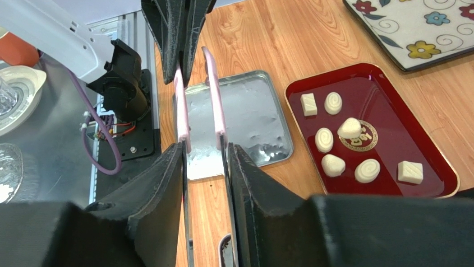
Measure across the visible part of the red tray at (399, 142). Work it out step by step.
True span ≈ 16.4 cm
Opposite edges: (314, 163), (417, 119)
Apparent span = √((417 - 314)² + (163 - 119)²) = 112 px
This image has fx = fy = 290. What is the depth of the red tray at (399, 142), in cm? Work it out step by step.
Distance from the camera = focal length × true span / apparent span = 290 × 16.4 / 112 = 42.5 cm
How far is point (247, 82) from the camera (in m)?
0.546
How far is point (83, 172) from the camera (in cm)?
51.7
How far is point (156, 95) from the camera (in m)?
0.577
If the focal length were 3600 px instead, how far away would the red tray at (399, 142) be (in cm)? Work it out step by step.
Distance from the camera = focal length × true span / apparent span = 3600 × 16.4 / 112 = 527.1 cm
